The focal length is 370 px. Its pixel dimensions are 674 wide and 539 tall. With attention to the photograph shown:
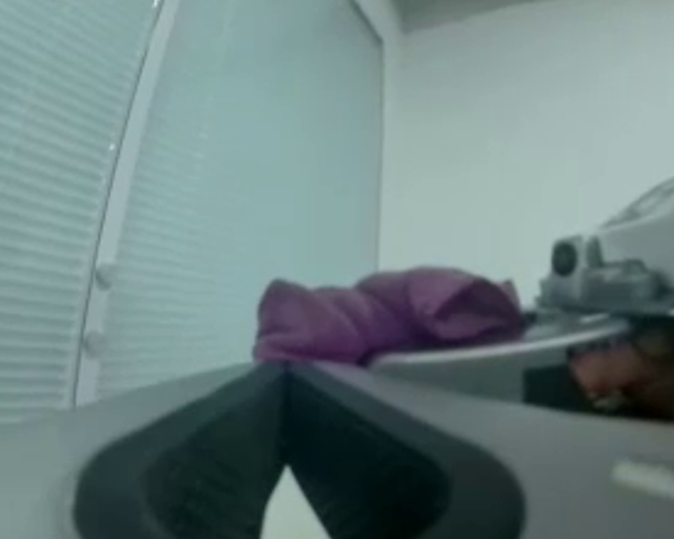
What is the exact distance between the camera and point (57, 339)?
483 millimetres

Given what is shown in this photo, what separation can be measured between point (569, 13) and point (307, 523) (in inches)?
89.01

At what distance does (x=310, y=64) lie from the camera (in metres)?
1.039

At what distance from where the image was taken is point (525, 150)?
1482mm

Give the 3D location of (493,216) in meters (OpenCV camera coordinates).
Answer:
(0.643, -0.196, 1.489)

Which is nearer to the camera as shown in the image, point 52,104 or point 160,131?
point 52,104

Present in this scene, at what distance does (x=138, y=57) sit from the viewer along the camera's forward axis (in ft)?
1.745

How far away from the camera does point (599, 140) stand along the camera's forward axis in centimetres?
137.3

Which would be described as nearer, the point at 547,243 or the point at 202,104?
the point at 202,104

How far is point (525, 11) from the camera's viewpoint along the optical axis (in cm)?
155.7

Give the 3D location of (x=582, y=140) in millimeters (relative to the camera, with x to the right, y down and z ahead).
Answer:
(1052, -484, 1401)

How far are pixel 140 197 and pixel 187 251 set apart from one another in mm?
152

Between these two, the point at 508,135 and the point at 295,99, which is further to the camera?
the point at 508,135

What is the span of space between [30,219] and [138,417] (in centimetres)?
53.9

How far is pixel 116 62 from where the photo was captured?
1.633 feet

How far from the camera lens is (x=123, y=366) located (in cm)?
59.6

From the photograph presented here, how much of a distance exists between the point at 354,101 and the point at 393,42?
630mm

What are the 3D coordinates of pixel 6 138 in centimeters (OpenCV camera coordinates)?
(-46.3, -16.5, 36.7)

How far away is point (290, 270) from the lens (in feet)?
3.347

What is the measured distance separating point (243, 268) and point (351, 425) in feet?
2.616

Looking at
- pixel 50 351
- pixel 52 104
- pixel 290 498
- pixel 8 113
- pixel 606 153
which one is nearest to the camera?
pixel 8 113

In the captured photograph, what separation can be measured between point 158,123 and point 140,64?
0.388 feet

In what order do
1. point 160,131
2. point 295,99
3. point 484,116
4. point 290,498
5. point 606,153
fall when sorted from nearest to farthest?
point 160,131 → point 290,498 → point 295,99 → point 606,153 → point 484,116
